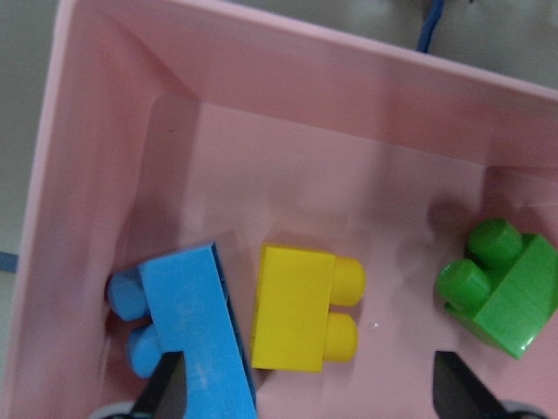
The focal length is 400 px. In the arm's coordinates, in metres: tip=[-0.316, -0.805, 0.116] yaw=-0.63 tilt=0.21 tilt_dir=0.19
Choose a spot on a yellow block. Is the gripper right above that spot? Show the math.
Yellow block: at (297, 335)
Going straight down, the gripper lands at: (284, 313)
Gap right in the picture ≈ 0.008 m
Gap up in the picture ≈ -0.014 m
Picture right, in the arm's axes = (cos(yaw), sin(yaw)) = (cos(-0.63), sin(-0.63)) = (0.808, -0.589)
Picture up, in the arm's axes = (-sin(yaw), cos(yaw)) = (0.589, 0.808)
Move = gap right * picture right + gap up * picture up = 0.008 * (0.808, -0.589) + (-0.014) * (0.589, 0.808) = (-0.002, -0.016) m
Target = tip + move = (-0.316, -0.805) + (-0.002, -0.016) = (-0.318, -0.821) m
Distance to move = sqrt((-0.002)^2 + (-0.016)^2) = 0.016 m
Lined up (within 0.02 m)? 0.016 < 0.02, so yes
